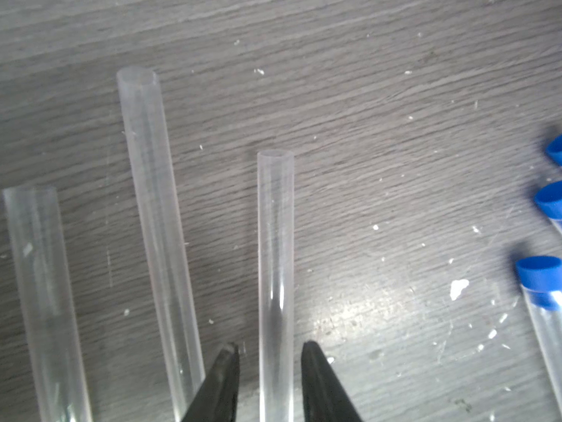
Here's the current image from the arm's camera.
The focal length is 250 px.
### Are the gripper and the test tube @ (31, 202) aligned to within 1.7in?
no

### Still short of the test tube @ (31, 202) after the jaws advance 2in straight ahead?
no

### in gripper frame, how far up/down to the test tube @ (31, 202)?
1.8in up

